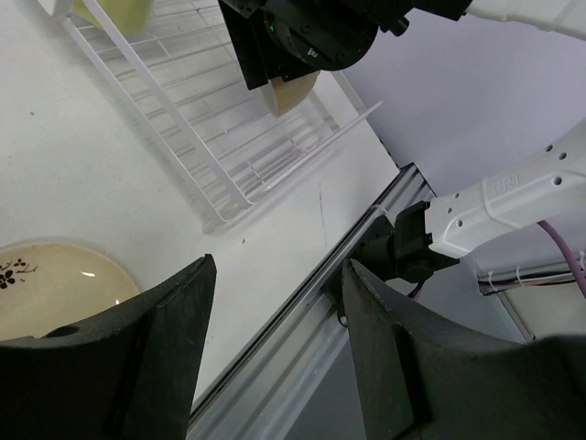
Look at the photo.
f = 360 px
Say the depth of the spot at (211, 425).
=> 0.352 m
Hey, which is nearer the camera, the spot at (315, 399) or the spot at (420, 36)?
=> The spot at (315, 399)
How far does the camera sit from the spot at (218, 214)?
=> 0.371 m
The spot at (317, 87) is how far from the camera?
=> 0.630 m
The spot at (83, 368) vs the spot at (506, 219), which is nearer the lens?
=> The spot at (83, 368)
